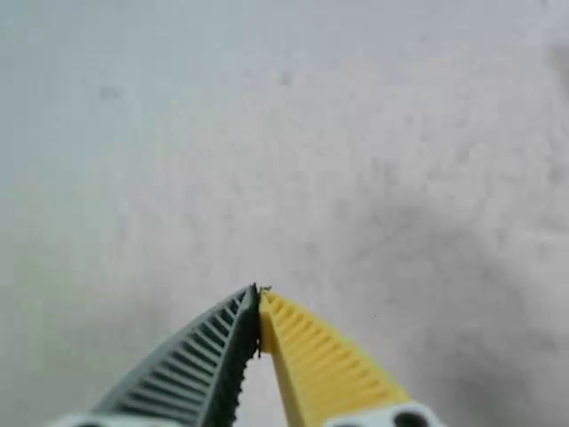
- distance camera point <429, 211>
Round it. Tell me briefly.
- 24 cm, roughly.
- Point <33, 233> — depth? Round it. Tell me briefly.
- Maybe 26 cm.
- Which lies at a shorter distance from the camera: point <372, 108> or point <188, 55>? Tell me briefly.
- Point <372, 108>.
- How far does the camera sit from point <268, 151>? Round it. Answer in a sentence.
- I'd say 28 cm.
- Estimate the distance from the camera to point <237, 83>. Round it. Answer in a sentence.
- It's roughly 31 cm from the lens.
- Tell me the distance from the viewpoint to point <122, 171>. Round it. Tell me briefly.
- Estimated at 28 cm.
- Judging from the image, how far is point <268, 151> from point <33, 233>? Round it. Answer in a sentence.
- The distance is about 16 cm.
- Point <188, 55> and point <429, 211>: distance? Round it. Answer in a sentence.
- The distance is about 23 cm.
